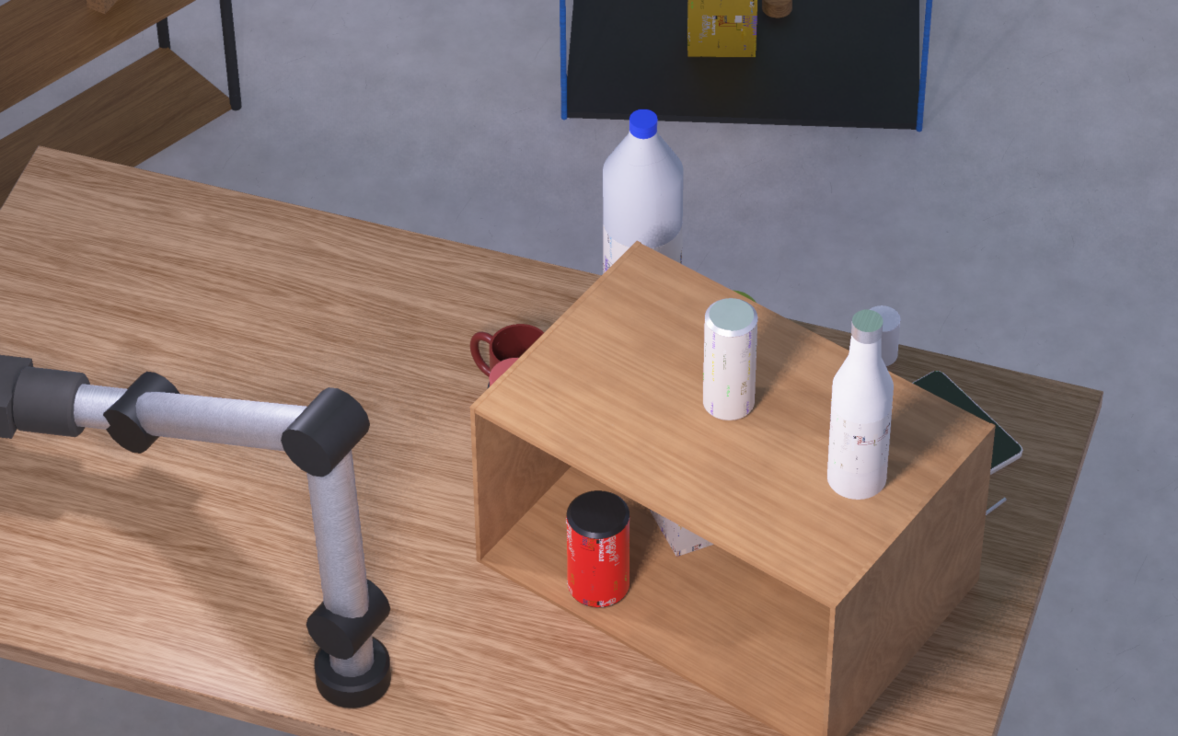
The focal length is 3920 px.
Between the bottle at (860,414) and pixel (55,176), the one closer to the camera is the bottle at (860,414).
Looking through the camera, the can at (730,359) is about three hundred ninety-four centimetres away.
In the depth comparison of pixel (510,434) and pixel (254,728), the closer one is pixel (510,434).
In camera coordinates, pixel (510,456) has a depth of four hundred fifteen centimetres.
Seen from the camera, pixel (1027,656) lies at a depth of five hundred six centimetres.
Measured in 3D, the distance from pixel (254,728) to the can at (730,359) is one hundred twenty-eight centimetres.
